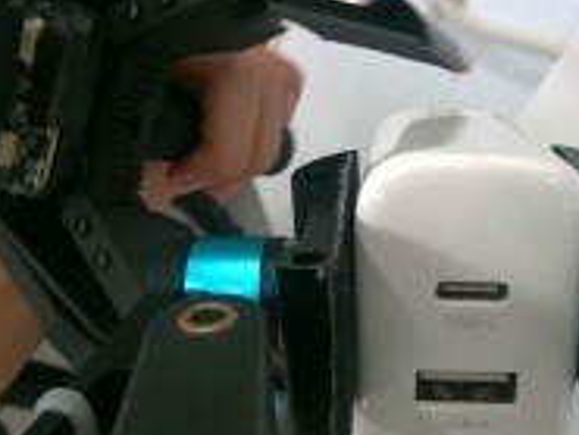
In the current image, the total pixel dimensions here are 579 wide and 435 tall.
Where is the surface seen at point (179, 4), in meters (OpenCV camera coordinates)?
(-0.024, -0.049, 0.163)

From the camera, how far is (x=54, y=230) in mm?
182

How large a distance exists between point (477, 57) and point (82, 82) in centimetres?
20.7

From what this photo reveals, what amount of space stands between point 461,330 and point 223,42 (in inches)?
4.19

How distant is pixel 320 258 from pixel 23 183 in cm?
11.4

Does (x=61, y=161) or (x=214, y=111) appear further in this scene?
(x=214, y=111)

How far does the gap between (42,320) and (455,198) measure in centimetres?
12.5

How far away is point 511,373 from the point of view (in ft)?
0.312

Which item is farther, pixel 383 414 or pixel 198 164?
pixel 198 164

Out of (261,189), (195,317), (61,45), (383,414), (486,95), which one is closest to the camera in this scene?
(195,317)

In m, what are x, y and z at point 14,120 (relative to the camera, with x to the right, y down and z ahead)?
(-0.066, -0.023, 0.179)

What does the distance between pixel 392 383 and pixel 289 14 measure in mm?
87

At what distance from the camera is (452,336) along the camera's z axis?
95mm

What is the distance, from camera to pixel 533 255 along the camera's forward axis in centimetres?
9.0

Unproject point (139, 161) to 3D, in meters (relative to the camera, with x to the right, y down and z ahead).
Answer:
(-0.037, -0.014, 0.183)

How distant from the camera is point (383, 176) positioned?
9.3 centimetres

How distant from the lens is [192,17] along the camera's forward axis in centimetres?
16.4

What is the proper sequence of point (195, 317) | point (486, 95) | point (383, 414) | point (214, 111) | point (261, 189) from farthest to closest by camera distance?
point (261, 189)
point (486, 95)
point (214, 111)
point (383, 414)
point (195, 317)

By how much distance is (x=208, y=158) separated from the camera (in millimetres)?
221

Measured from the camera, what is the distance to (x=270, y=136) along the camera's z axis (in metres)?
0.238

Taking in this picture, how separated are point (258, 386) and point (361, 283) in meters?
0.034

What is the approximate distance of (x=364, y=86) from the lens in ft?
1.311

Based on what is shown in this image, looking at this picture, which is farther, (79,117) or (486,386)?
(79,117)
